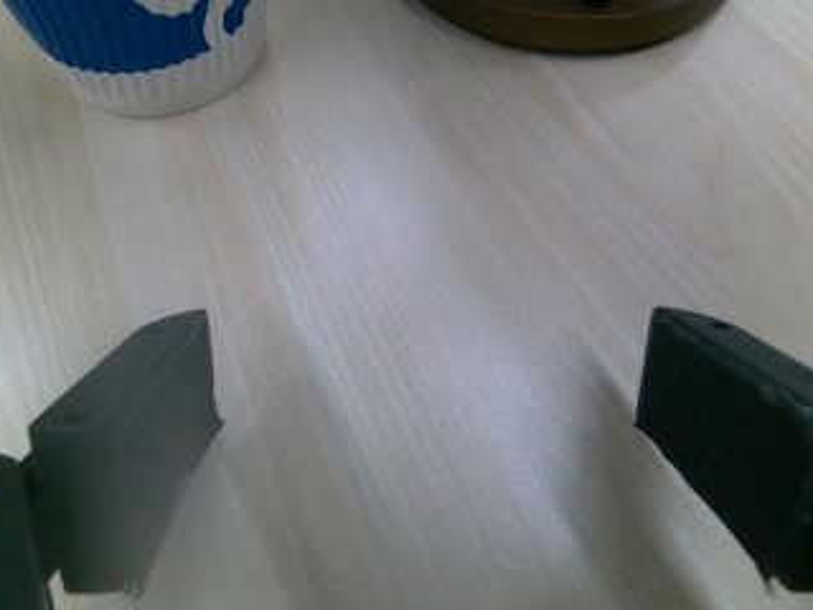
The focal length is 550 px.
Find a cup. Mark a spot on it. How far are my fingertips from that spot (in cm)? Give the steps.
Where the fingertips would meet: at (421, 346), depth ≈ 11.2 cm
Cup: at (151, 57), depth ≈ 12.7 cm
Ahead = object depth - fingertip depth = 12.7 - 11.2 = 1.5 cm
Right of the fingertips ≈ -6.1 cm
Down from the fingertips ≈ -6.6 cm
Distance = √(ahead² + right² + down²) = √(1.5² + (-6.1)² + (-6.6)²) = 9.1 cm
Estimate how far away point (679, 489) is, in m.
0.10
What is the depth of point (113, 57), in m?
0.12
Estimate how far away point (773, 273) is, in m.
0.12
